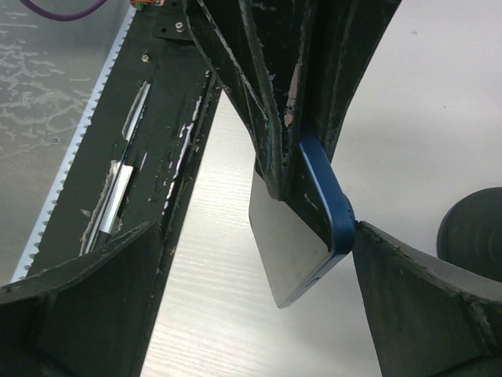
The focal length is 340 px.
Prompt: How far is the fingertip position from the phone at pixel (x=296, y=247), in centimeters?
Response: Around 2.2 cm, I'd say.

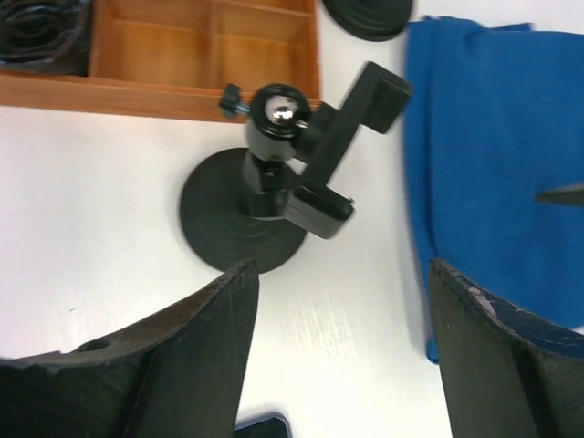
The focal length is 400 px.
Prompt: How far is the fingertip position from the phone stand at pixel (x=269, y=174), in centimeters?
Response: Around 7.8 cm, I'd say.

